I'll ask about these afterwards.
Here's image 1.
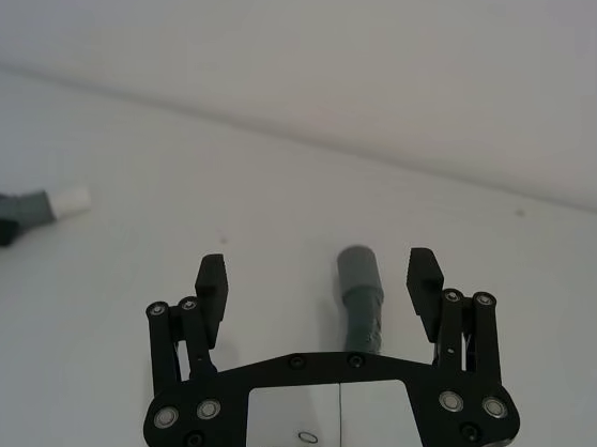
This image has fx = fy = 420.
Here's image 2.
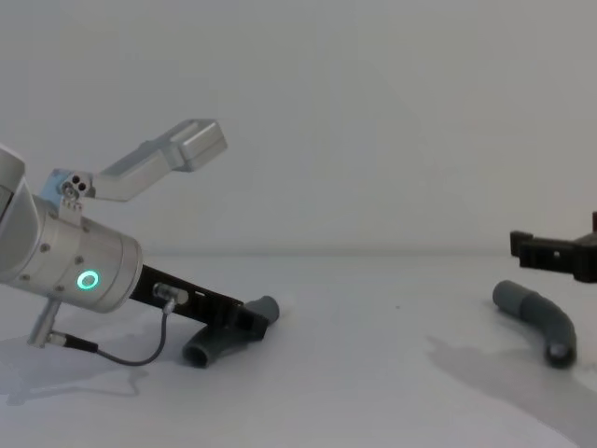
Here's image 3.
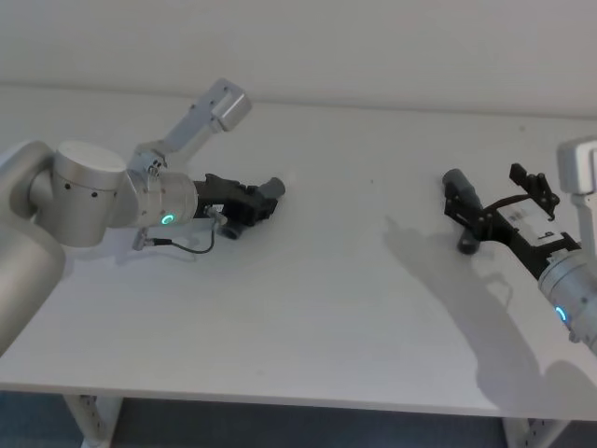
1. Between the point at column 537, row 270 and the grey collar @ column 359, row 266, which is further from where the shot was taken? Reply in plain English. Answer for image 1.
From the camera's viewpoint, the farther of the grey collar @ column 359, row 266 and the point at column 537, row 270 is the point at column 537, row 270.
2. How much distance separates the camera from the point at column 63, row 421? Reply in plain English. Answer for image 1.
In camera coordinates, the point at column 63, row 421 has a depth of 0.223 m.
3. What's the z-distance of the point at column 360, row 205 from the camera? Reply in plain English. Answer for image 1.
The point at column 360, row 205 lies at roughly 0.373 m from the camera.
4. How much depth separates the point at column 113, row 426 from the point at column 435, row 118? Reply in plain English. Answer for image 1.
Relative to the point at column 113, row 426, the point at column 435, row 118 is further back by 0.157 m.
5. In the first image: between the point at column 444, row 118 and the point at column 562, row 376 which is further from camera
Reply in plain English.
Between the point at column 444, row 118 and the point at column 562, row 376, the one lying at greater depth is the point at column 444, row 118.
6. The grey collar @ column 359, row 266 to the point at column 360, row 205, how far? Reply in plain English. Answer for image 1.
The straight-line distance between the grey collar @ column 359, row 266 and the point at column 360, row 205 is 0.111 m.
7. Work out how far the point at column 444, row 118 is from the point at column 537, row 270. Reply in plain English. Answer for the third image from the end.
The actual distance between the point at column 444, row 118 and the point at column 537, row 270 is close to 0.152 m.
